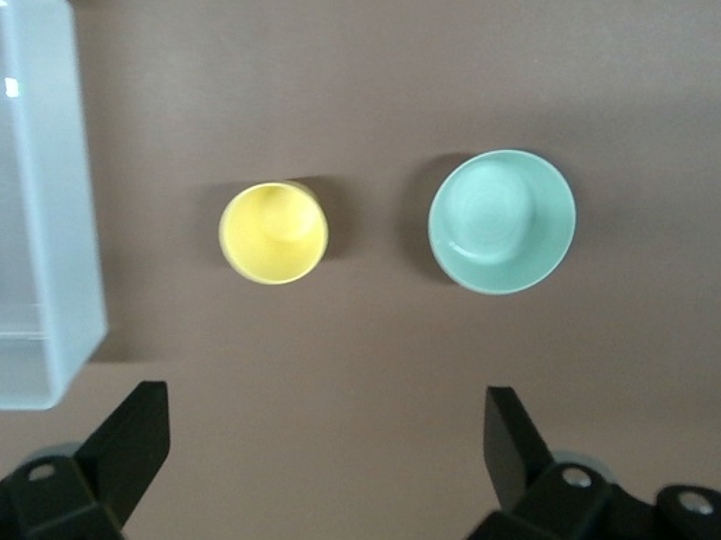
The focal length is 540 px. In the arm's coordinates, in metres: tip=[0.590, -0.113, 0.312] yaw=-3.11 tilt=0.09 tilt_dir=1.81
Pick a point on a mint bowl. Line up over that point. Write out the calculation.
Mint bowl: at (502, 222)
Spot straight below the gripper: (343, 221)
Gap right in the picture ≈ 0.141 m
Gap up in the picture ≈ -0.004 m
Picture right, in the arm's axes = (cos(yaw), sin(yaw)) = (cos(-3.11), sin(-3.11)) = (-1.000, -0.032)
Picture up, in the arm's axes = (-sin(yaw), cos(yaw)) = (0.032, -1.000)
Move = gap right × picture right + gap up × picture up = 0.141 × (-1.000, -0.032) + (-0.004) × (0.032, -1.000) = (-0.141, -0.001) m
Target = tip + move = (0.590, -0.113) + (-0.141, -0.001) = (0.449, -0.114) m
Distance to move = √((-0.141)² + (-0.001)²) = 0.141 m
Lined up to begin with (within 0.02 m)? 0.141 ≥ 0.02, so no
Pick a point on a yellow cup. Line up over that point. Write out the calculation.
Yellow cup: at (274, 235)
Spot straight below the gripper: (343, 221)
Gap right in the picture ≈ -0.061 m
Gap up in the picture ≈ -0.010 m
Picture right, in the arm's axes = (cos(yaw), sin(yaw)) = (cos(-3.11), sin(-3.11)) = (-1.000, -0.032)
Picture up, in the arm's axes = (-sin(yaw), cos(yaw)) = (0.032, -1.000)
Move = gap right × picture right + gap up × picture up = -0.061 × (-1.000, -0.032) + (-0.010) × (0.032, -1.000) = (0.061, 0.012) m
Target = tip + move = (0.590, -0.113) + (0.061, 0.012) = (0.651, -0.101) m
Distance to move = √(0.061² + 0.012²) = 0.062 m
Lined up to begin with (within 0.02 m)? 0.062 ≥ 0.02, so no
